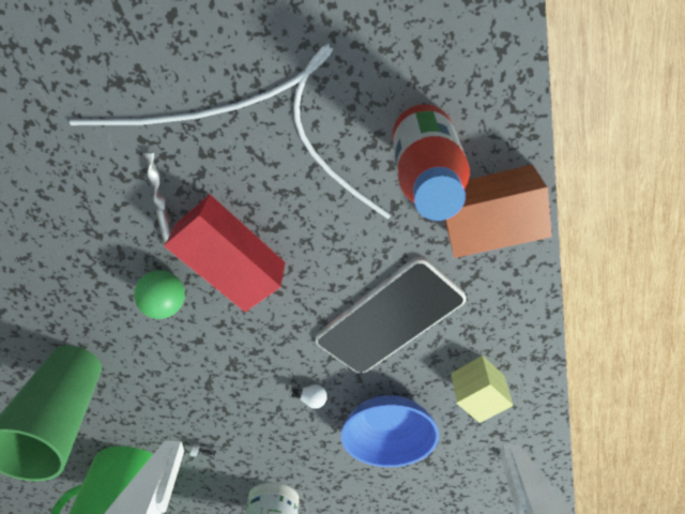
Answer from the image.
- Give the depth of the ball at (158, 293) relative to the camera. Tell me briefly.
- 45.2cm.
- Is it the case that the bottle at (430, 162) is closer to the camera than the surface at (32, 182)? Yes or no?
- Yes.
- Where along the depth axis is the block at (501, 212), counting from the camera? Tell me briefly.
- Around 39.7cm.
